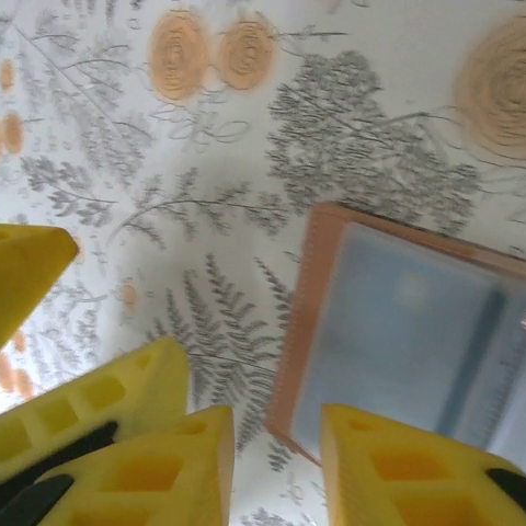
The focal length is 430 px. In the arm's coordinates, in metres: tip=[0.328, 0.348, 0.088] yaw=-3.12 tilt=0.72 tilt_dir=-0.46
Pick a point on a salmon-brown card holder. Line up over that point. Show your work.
Salmon-brown card holder: at (329, 221)
Where the gripper would land: (403, 339)
Offset right in the picture ≈ -0.029 m
Offset up in the picture ≈ 0.042 m
Picture right, in the arm's axes = (cos(yaw), sin(yaw)) = (cos(-3.12), sin(-3.12)) = (-1.000, -0.022)
Picture up, in the arm's axes = (-sin(yaw), cos(yaw)) = (0.022, -1.000)
Move = offset right * picture right + offset up * picture up = -0.029 * (-1.000, -0.022) + 0.042 * (0.022, -1.000) = (0.030, -0.041) m
Target = tip + move = (0.328, 0.348) + (0.030, -0.041) = (0.358, 0.307) m
Distance to move = sqrt(0.030^2 + (-0.041)^2) = 0.051 m
Lined up already (within 0.02 m)? 0.051 >= 0.02, so no
